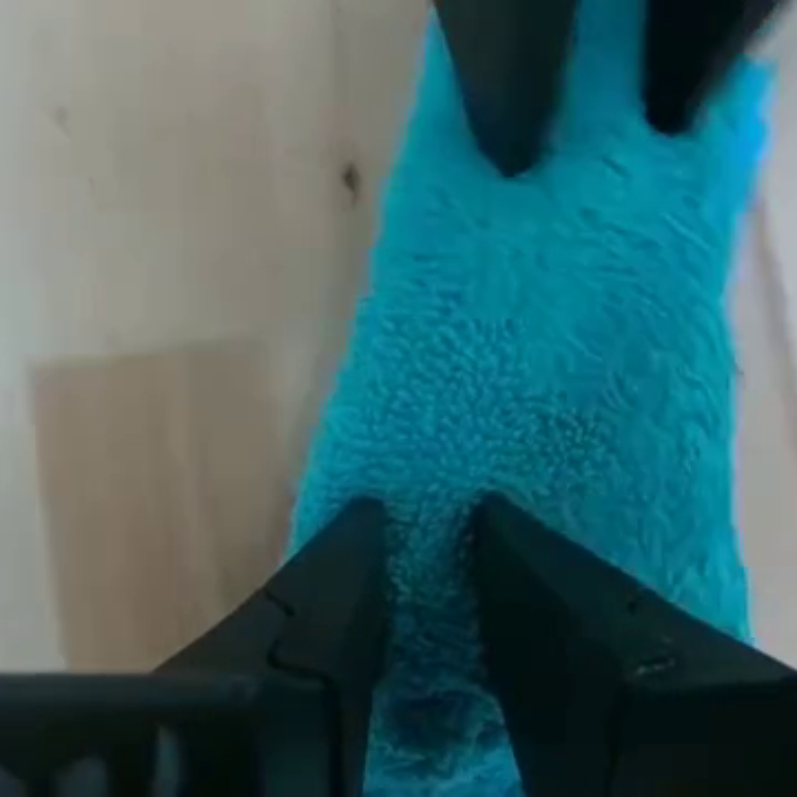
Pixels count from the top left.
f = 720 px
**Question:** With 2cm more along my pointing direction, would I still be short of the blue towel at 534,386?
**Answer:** No

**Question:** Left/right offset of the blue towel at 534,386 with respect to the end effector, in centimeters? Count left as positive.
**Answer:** -1.6

